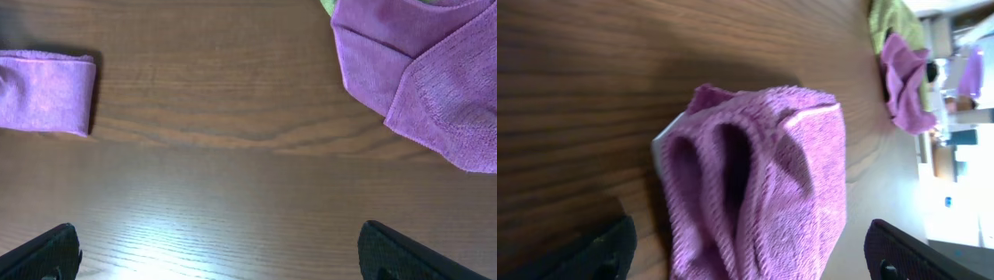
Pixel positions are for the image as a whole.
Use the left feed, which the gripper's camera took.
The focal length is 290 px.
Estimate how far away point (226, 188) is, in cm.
37.2
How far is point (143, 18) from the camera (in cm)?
41.1
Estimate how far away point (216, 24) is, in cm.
38.9
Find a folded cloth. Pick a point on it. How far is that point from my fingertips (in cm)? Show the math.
Where the fingertips would meet: at (212, 245), depth ~ 9.5 cm
Folded cloth: at (40, 92), depth ~ 39.6 cm
Forward = object depth - fingertip depth = 39.6 - 9.5 = 30.1 cm
Right of the fingertips ~ -23.7 cm
Down from the fingertips ~ -9.9 cm
Total distance = sqrt(forward**2 + right**2 + down**2) = sqrt(30.1**2 + (-23.7)**2 + (-9.9)**2) = 39.6 cm
